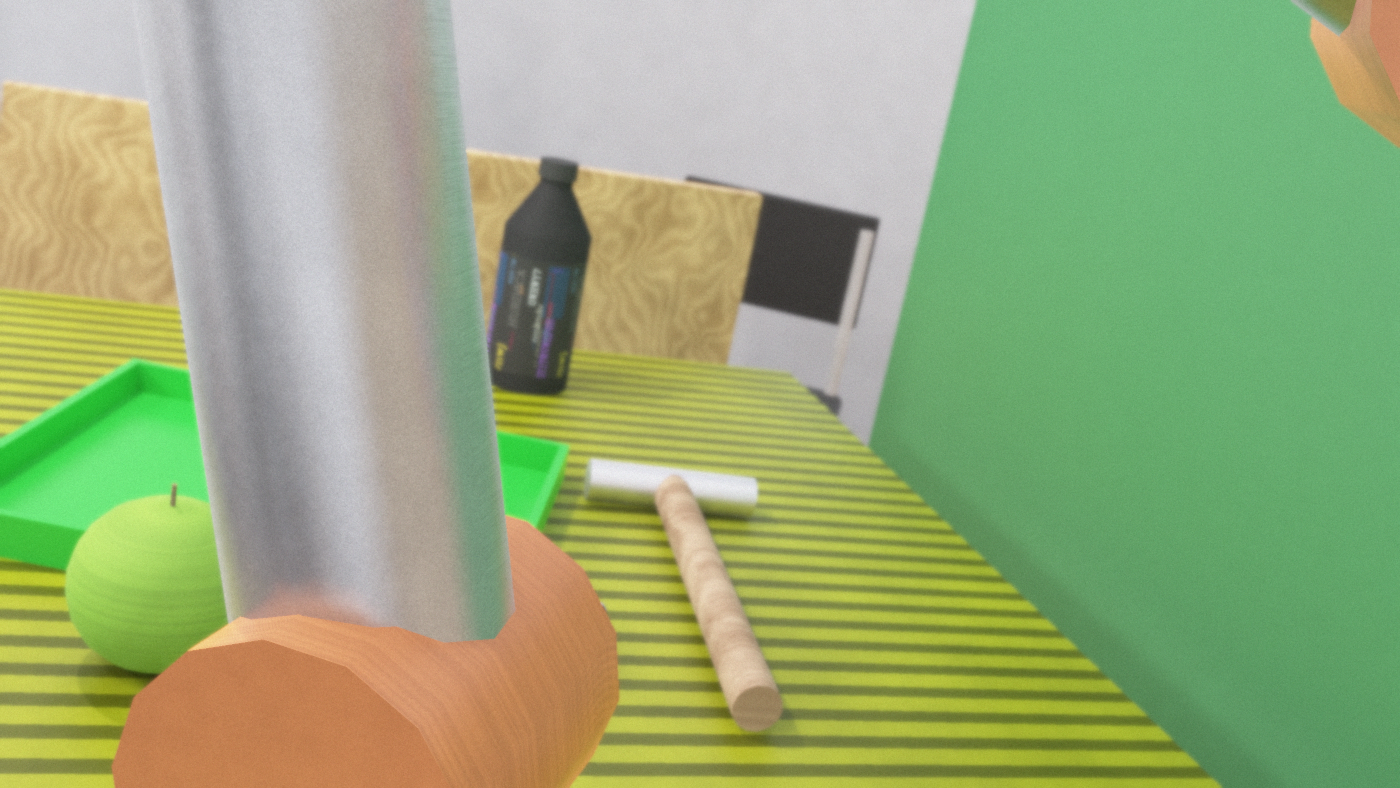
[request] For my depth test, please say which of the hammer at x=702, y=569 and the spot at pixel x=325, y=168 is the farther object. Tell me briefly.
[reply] That would be the hammer at x=702, y=569.
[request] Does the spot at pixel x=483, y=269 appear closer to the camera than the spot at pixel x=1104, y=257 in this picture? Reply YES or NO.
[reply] NO
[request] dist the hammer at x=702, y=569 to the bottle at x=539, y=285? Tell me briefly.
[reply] Best guess: 355 mm.
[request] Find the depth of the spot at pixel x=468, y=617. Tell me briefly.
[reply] Approximately 329 mm.
